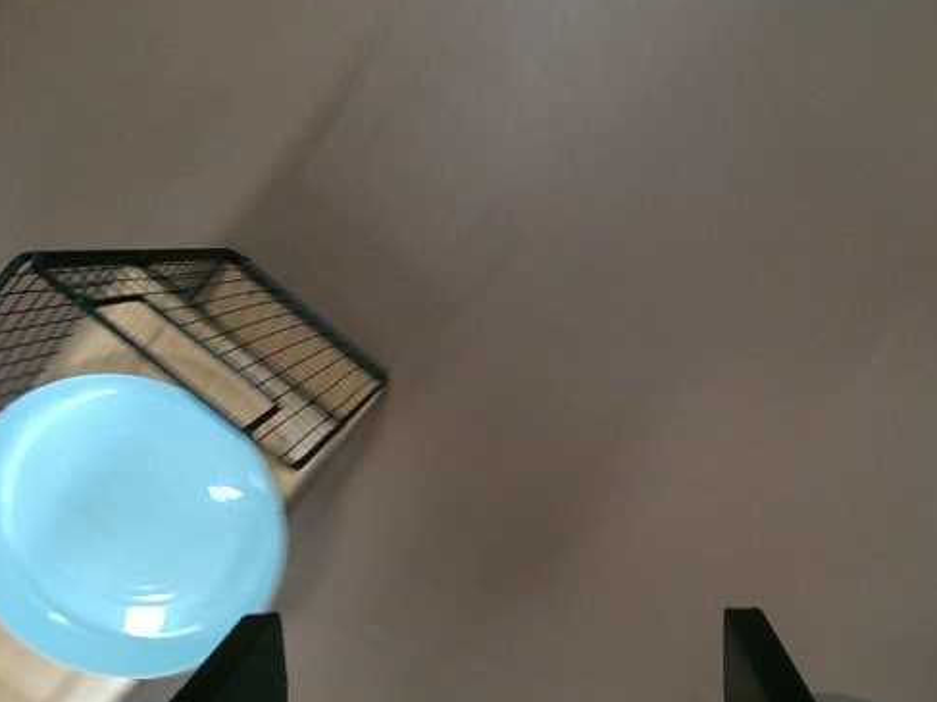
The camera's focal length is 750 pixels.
Q1. How far forward, along the gripper's axis, is the pale blue plate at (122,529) from the tips of the jaws? Use cm. Round it.
A1. 27

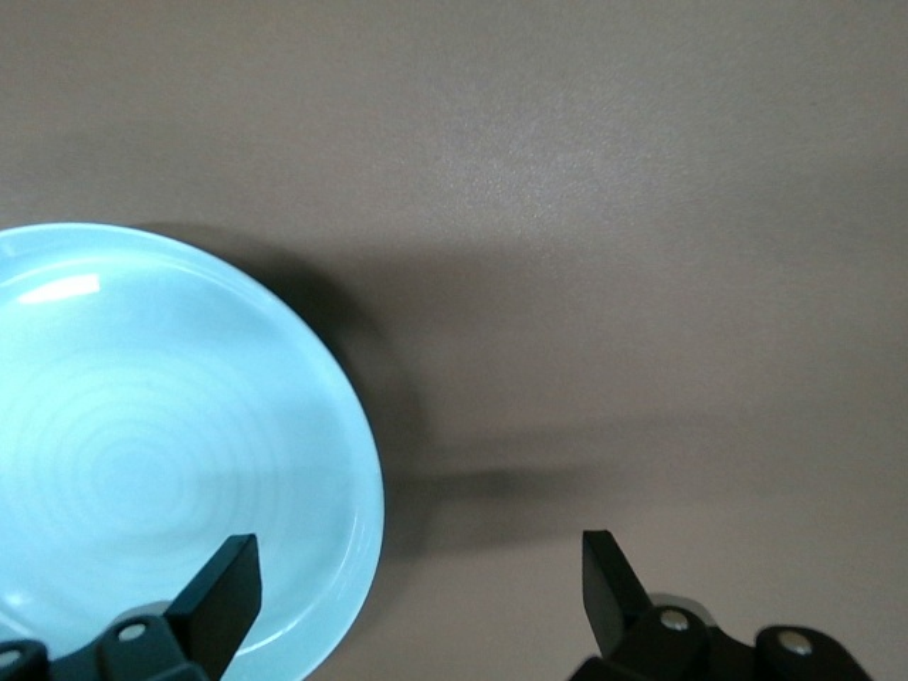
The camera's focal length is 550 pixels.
Q2. How far forward, along the gripper's axis, is the pale blue plate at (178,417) from the tips of the jaws? Use cm. Round it.
A2. 3

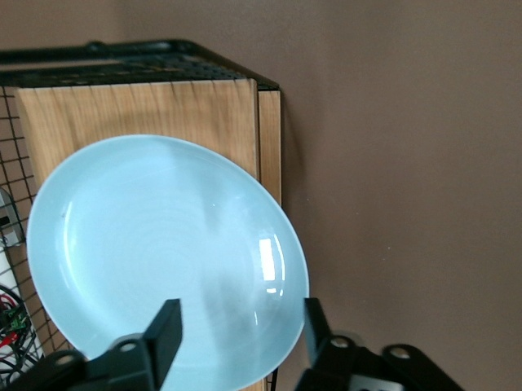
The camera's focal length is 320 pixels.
Q3. How far forward, along the gripper's axis, is the plate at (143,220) from the tips of the jaws? Use cm. Round it.
A3. 4

